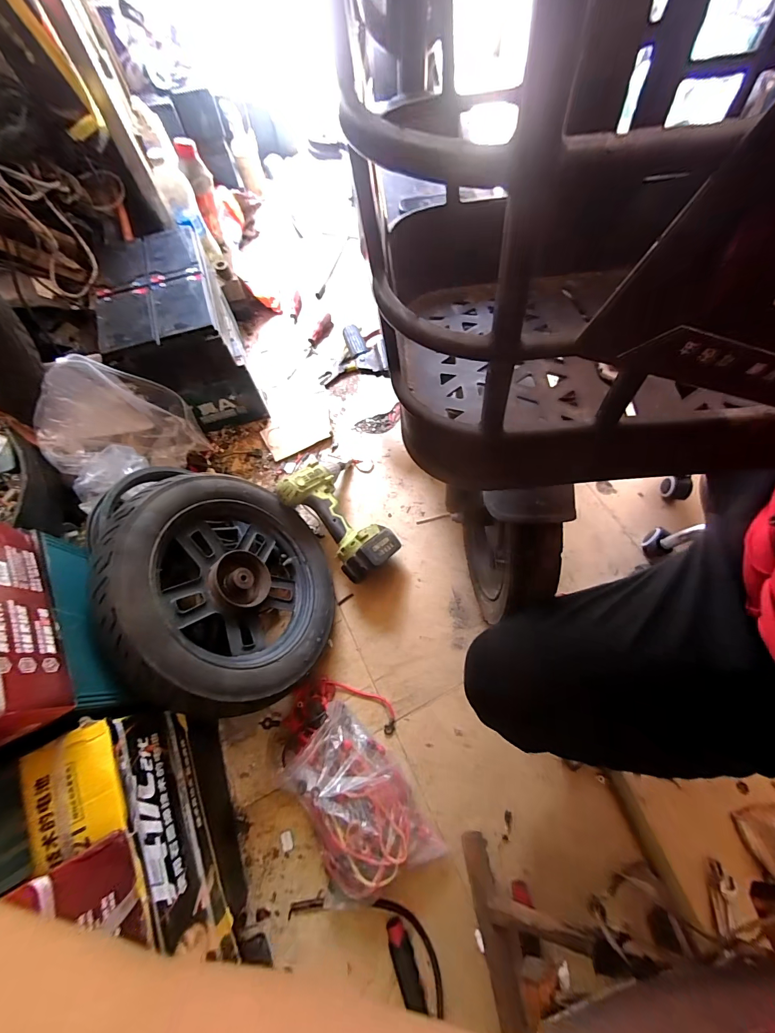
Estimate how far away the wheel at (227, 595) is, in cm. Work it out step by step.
Opposite edges: (90, 598), (336, 598)
Real size: about 39.0 cm
Apparent size = 336 - 90 = 246 px
Focal length: about 370 px
Distance = focal length * real size / apparent size = 370 * 39.0 / 246 = 58.7 cm
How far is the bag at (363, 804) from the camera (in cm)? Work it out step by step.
Opposite edges: (301, 690), (381, 896)
Real size: about 33.8 cm
Apparent size = sqrt((381 - 301)^2 + (896 - 690)^2) = 221 px
Distance = focal length * real size / apparent size = 370 * 33.8 / 221 = 56.6 cm
